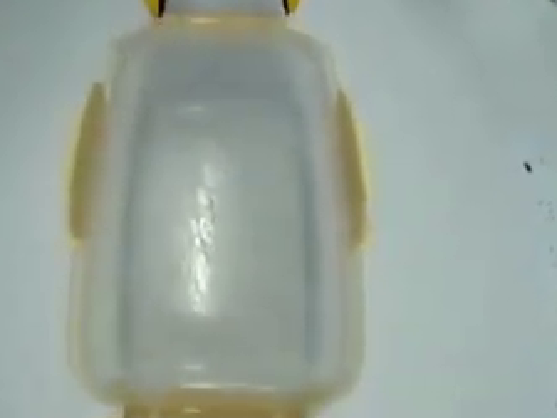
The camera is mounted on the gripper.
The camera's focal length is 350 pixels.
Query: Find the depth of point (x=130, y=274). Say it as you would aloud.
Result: one hundred seventy-six millimetres
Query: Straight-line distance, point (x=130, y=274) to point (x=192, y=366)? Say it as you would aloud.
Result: sixty millimetres
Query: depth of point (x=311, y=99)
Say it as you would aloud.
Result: two hundred thirty-eight millimetres
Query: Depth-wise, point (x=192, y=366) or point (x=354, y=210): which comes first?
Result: point (x=192, y=366)
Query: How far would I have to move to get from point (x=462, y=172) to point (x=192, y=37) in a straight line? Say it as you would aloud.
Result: two hundred twenty-one millimetres
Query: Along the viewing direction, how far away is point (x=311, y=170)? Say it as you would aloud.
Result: two hundred seventeen millimetres
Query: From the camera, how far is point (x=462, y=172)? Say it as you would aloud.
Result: two hundred forty-four millimetres
